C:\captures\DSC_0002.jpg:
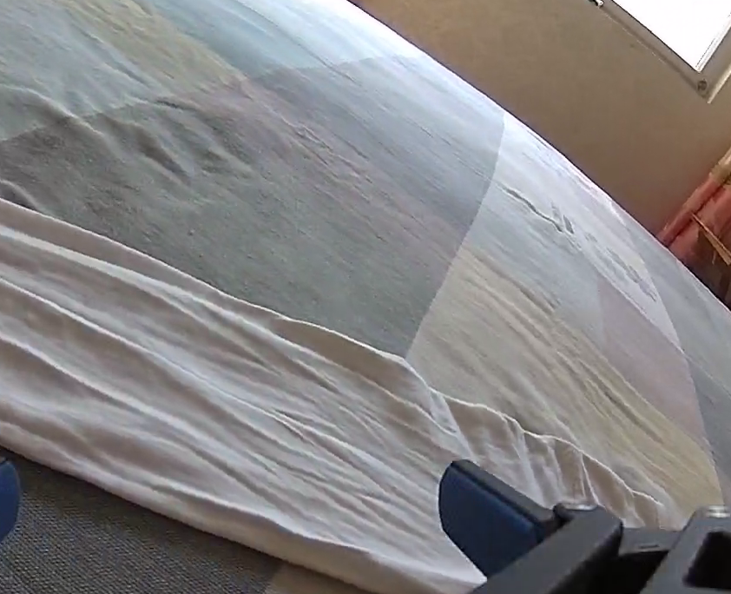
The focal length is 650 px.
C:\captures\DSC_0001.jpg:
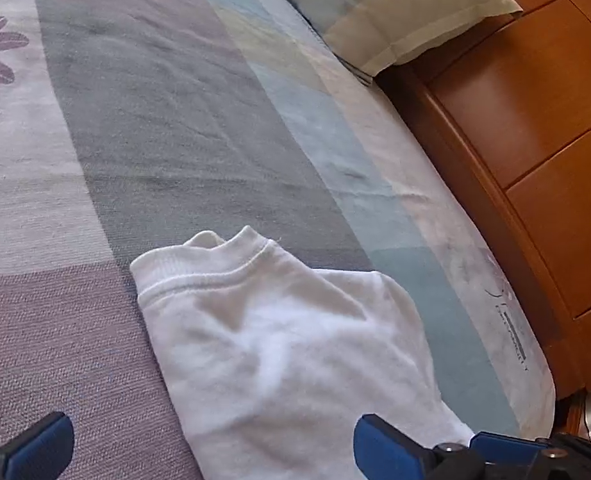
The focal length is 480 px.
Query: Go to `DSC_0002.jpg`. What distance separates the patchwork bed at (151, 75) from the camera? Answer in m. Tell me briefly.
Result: Around 0.46 metres.
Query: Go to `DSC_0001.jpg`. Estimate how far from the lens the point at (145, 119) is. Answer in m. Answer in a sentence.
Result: That's 0.29 metres.
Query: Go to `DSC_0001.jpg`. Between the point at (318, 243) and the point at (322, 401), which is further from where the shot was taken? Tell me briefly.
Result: the point at (318, 243)
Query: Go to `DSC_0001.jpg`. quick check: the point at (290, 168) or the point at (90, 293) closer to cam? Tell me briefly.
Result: The point at (90, 293).
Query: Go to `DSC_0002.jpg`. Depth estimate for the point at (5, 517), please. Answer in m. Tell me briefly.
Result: About 0.11 metres.
